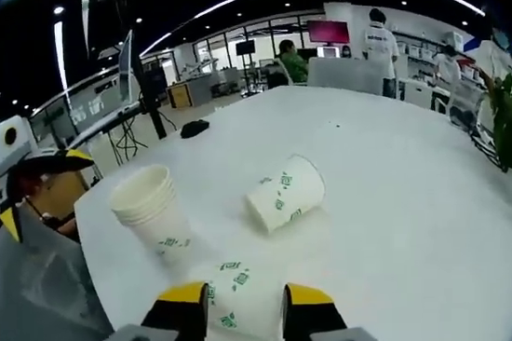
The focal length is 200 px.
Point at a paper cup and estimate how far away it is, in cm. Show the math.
Location: (285, 195)
Edge pixels: (271, 175), (301, 214)
Apparent span = sqrt((301 - 271)^2 + (214 - 175)^2) = 49 px
Actual span ≈ 5.5 cm
Depth = focal length * actual span / apparent span = 200 * 5.5 / 49 = 22.4 cm
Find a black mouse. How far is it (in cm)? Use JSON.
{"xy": [192, 128], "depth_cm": 57.2}
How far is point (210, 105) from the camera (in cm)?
437.0
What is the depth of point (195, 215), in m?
0.285
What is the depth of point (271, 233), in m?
0.235
